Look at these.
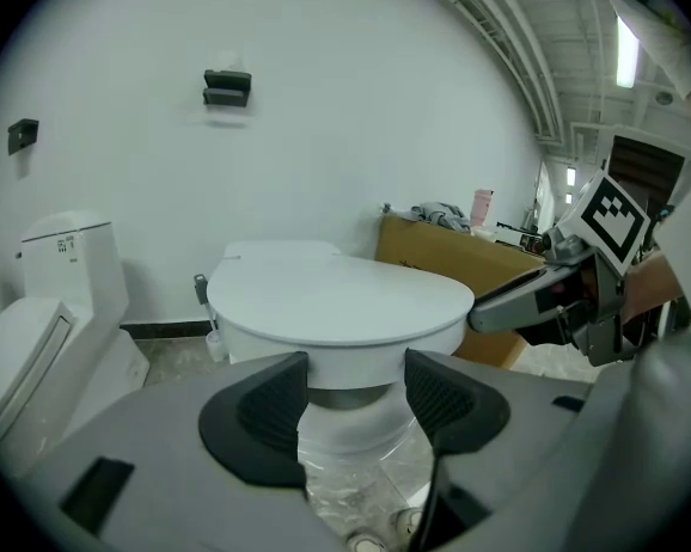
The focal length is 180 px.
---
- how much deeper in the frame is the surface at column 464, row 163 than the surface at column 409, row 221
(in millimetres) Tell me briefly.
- 291 mm farther.
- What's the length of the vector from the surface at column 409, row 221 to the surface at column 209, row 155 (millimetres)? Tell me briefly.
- Just about 877 mm.
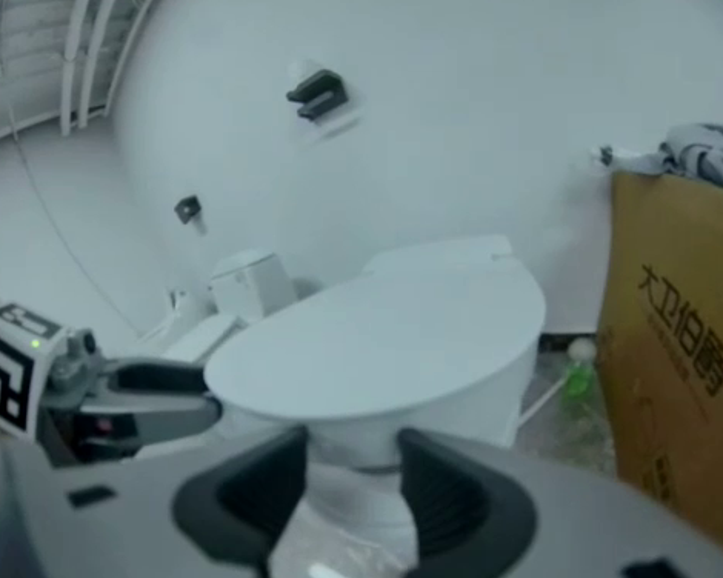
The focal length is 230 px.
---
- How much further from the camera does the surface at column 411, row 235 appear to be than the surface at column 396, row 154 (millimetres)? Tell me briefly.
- Around 111 mm, I think.
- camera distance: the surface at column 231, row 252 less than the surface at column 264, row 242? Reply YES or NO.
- NO
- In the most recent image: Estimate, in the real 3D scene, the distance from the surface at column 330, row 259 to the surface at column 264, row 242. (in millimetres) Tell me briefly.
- About 412 mm, straight-line.
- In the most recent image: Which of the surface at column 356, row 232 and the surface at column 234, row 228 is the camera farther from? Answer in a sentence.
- It's the surface at column 234, row 228.
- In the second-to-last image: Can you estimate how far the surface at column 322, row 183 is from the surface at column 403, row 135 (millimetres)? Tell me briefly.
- 547 mm
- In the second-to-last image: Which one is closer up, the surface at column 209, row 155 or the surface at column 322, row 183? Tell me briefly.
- Going with the surface at column 209, row 155.
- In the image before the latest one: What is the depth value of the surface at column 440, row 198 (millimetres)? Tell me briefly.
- 1096 mm, roughly.
